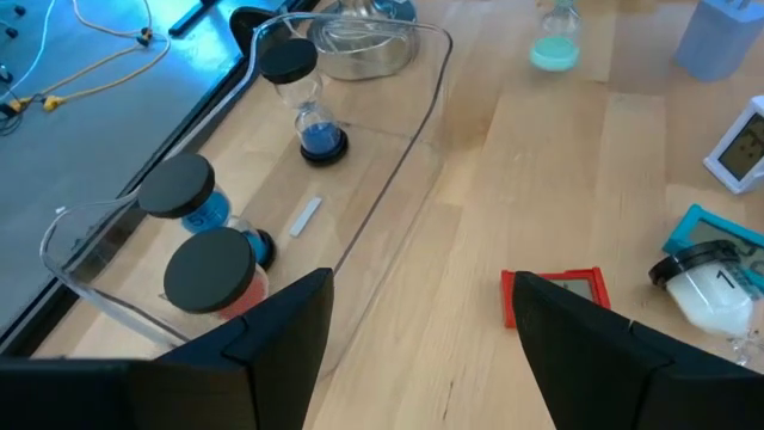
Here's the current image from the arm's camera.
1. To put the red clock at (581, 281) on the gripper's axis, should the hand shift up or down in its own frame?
Down.
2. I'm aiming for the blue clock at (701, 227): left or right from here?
Right.
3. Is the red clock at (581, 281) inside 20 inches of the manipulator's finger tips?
Yep.
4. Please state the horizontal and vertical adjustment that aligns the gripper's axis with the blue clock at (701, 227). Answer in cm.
Right: 19.8 centimeters / down: 3.6 centimeters.
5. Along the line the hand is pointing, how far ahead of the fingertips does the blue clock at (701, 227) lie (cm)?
14.0 centimeters.
